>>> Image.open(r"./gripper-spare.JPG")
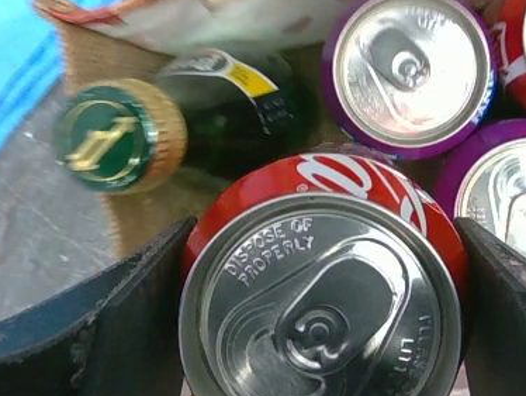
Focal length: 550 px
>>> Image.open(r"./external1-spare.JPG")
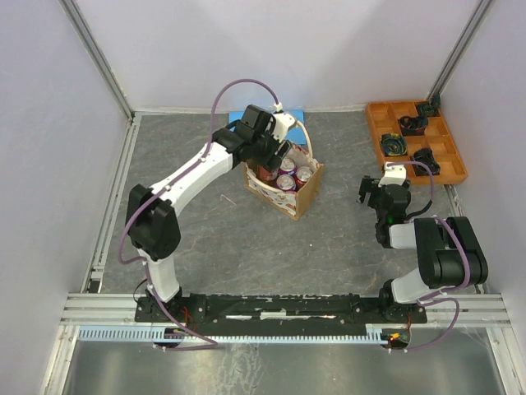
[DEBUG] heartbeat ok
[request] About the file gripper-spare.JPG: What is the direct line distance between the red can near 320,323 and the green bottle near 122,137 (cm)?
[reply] 6.2 cm
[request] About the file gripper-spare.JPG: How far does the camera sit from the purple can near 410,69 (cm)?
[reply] 18.4 cm
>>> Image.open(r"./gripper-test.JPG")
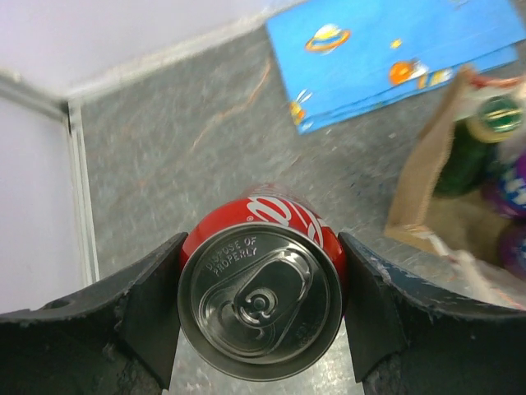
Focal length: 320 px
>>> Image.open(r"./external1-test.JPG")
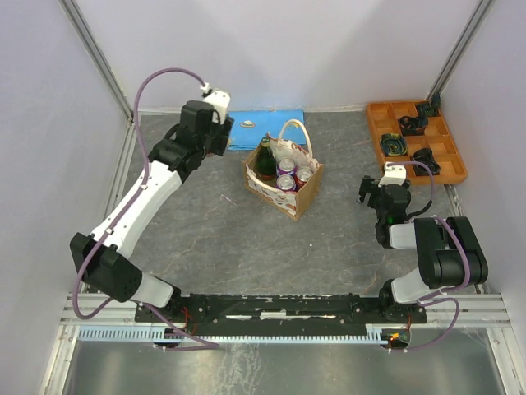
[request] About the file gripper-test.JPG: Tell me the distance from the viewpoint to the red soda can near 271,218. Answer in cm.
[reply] 10.8 cm
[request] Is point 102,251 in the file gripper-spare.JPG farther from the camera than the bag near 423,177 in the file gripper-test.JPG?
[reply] yes
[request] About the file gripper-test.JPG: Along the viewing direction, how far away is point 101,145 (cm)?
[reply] 53.0 cm
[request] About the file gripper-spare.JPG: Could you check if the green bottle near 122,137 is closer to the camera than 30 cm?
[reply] yes
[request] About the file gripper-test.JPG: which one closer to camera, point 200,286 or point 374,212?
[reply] point 200,286
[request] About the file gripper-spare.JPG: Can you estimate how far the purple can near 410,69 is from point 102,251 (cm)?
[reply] 23.0 cm
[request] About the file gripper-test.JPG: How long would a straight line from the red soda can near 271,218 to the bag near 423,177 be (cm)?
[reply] 19.9 cm
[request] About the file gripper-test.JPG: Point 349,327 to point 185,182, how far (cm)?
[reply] 39.1 cm
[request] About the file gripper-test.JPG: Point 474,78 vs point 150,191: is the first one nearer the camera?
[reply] yes
